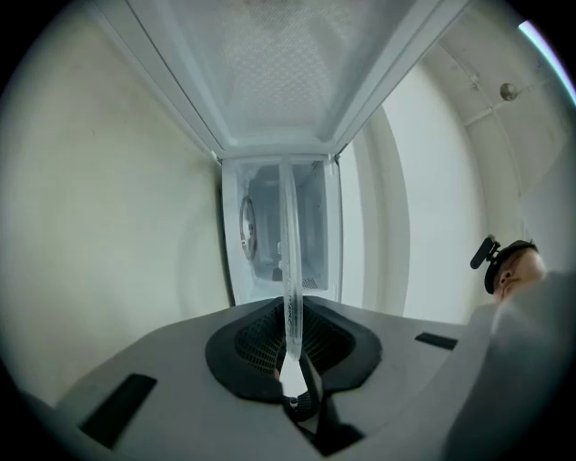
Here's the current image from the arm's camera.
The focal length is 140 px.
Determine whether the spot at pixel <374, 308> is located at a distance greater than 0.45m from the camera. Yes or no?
Yes
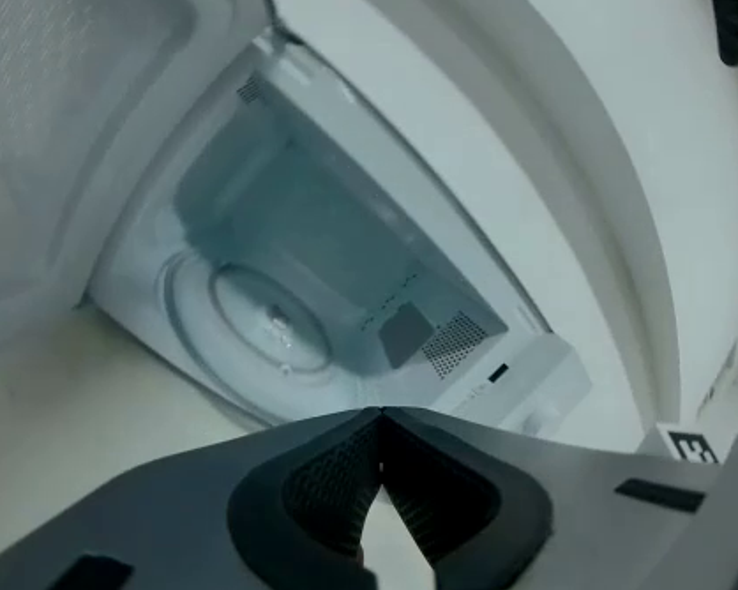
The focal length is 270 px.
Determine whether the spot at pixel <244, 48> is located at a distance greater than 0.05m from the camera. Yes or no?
Yes
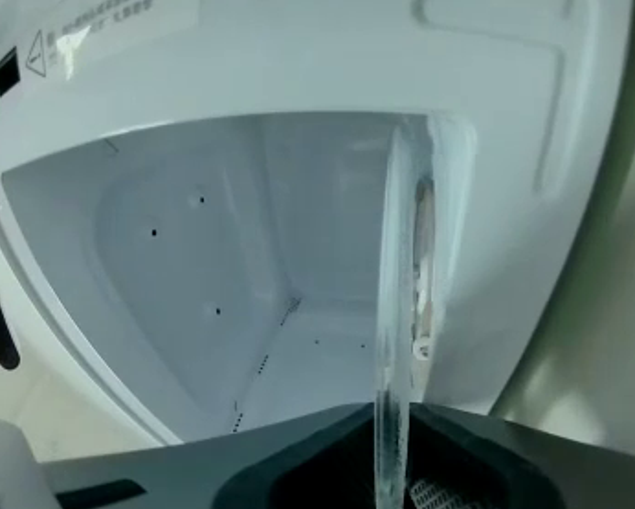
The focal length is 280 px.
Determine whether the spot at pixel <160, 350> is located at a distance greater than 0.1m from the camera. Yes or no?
Yes
